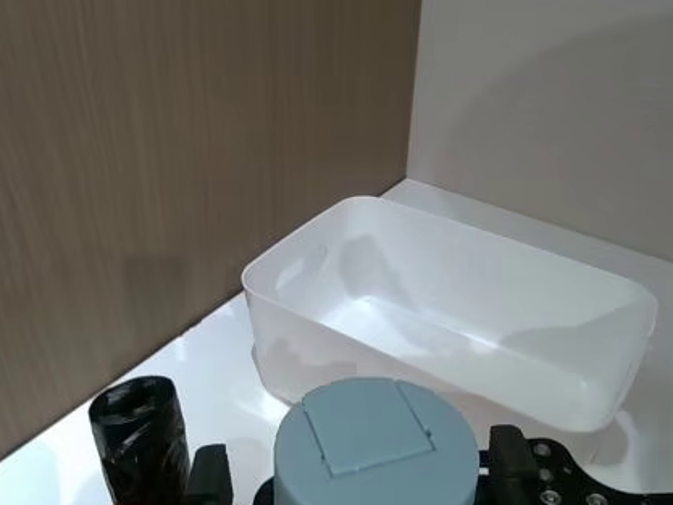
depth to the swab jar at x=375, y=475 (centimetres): 16.0
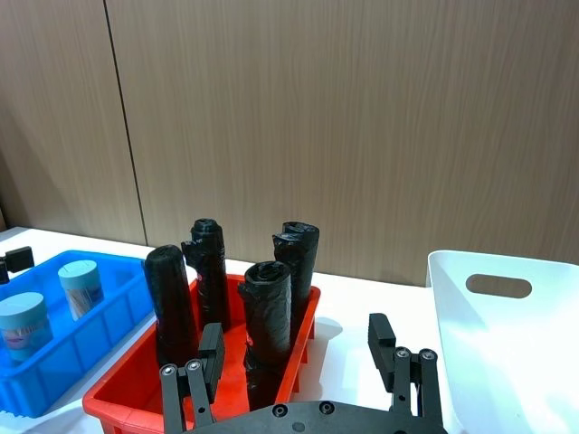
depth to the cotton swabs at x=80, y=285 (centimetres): 48.7
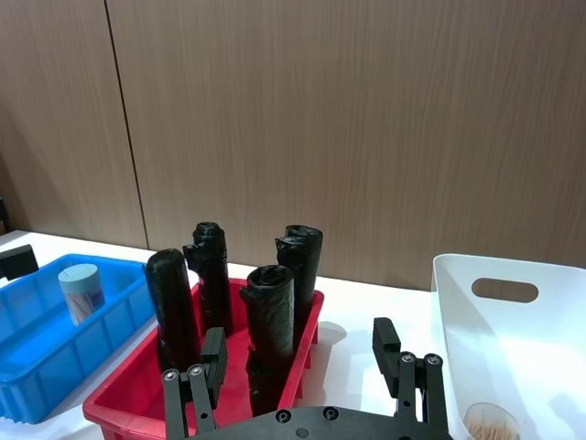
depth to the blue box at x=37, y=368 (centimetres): 35.4
